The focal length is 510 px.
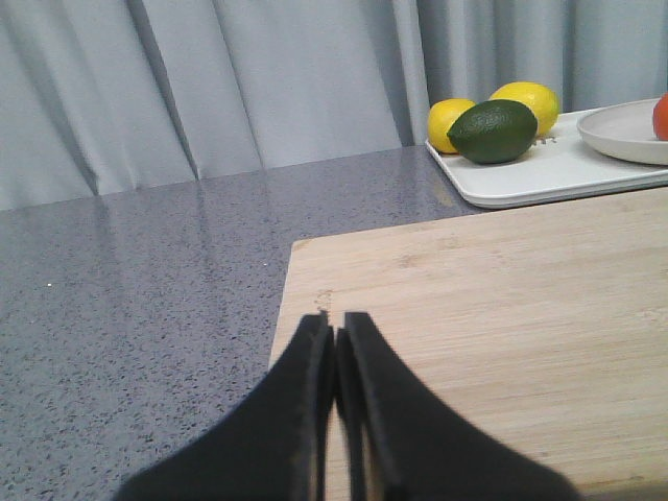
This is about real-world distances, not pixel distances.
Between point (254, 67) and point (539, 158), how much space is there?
0.354 meters

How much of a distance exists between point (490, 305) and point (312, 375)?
192mm

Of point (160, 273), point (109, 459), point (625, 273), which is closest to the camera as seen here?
point (109, 459)

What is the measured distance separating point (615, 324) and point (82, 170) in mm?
653

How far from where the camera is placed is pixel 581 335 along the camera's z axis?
228mm

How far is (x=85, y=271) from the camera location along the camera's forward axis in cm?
44.1

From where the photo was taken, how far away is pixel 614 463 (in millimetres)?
165

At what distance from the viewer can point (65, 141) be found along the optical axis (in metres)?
0.664

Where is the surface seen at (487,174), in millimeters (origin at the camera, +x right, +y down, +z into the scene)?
(151, -52, 506)

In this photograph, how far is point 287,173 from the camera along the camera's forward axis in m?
0.647

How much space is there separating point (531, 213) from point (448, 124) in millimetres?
224

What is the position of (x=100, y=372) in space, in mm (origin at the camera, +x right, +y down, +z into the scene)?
(-133, 82, 292)

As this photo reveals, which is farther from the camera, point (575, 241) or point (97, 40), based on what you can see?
point (97, 40)

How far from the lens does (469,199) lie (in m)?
0.431

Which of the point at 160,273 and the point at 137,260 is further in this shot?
the point at 137,260

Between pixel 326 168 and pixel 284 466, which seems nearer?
pixel 284 466

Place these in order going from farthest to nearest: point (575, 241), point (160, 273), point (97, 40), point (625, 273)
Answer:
point (97, 40) → point (160, 273) → point (575, 241) → point (625, 273)

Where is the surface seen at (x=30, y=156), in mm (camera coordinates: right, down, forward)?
(-390, -91, 663)

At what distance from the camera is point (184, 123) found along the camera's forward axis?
25.65 inches

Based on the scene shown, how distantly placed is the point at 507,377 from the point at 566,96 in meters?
0.589

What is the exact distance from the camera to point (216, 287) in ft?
1.219

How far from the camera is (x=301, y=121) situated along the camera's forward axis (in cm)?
66.8
